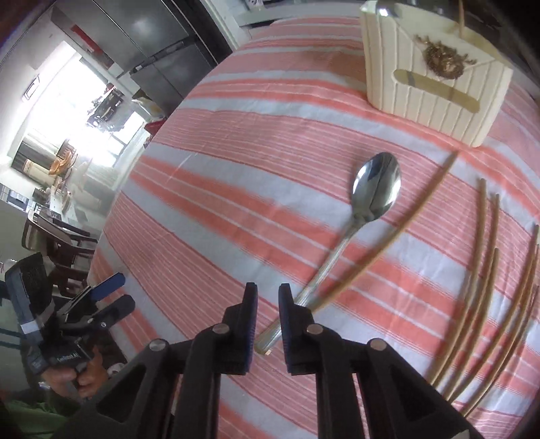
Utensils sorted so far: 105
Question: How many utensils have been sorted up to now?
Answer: 105 utensils have been sorted so far.

Question: How far is the spot at pixel (254, 399) from me, looking through this camera (mm)? Digits only.
Answer: 142

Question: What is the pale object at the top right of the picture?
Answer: It's a pale container with slots in its side.

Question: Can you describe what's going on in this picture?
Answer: A dark gripper is held over a table with a striped surface, where a metal spoon and several thin sticks are lying. A pale container with slots in its side stands near the back of the table. Another dark device can be seen off to the left, with a cluttered room behind it.

Question: Of the two, the striped worktop near (236, 169) and the spoon near (375, 189), which is closest to the camera?
Answer: spoon

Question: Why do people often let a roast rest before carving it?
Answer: Resting lets the juices settle back into the meat, so less runs out when it's cut.

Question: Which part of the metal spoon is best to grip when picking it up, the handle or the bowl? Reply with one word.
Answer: Handle

